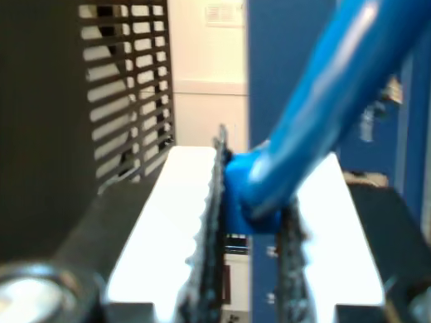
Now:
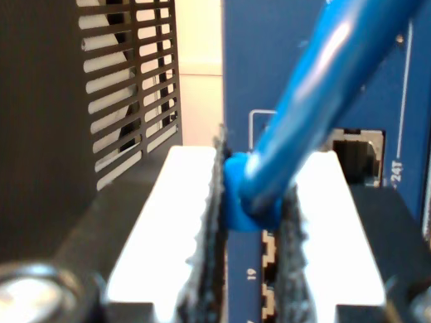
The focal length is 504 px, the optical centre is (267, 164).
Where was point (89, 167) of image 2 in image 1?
[91, 175]
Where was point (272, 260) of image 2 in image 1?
hidden
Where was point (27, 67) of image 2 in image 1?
[35, 78]
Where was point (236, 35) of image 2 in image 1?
[256, 65]
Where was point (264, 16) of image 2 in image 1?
[282, 49]
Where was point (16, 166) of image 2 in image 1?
[23, 174]
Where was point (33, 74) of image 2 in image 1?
[40, 84]
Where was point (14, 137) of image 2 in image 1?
[22, 146]
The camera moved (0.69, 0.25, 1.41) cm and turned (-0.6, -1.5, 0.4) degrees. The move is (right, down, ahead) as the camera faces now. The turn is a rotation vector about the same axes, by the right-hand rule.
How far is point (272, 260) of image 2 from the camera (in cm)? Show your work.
In image 1: hidden, so can't triangulate
Depth ≈ 12.3 cm
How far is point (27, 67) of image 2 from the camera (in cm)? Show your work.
In image 1: (35, 78)
Lens distortion: small
Corrected for the turn = (35, 78) rotated by (0.6, 1.5, -0.4) degrees = (50, 75)
Disparity in x = 50 − 27 = 23 px
Pixels from centre = 50 − 267 = -217 px
Depth = (focal length × move right − pixels from centre × move ahead) / disparity = (504 × 0.69 − (-217) × 1.41) / 23 = (347.76 − (-305.97)) / 23 = 653.73 / 23 = 28.4 cm
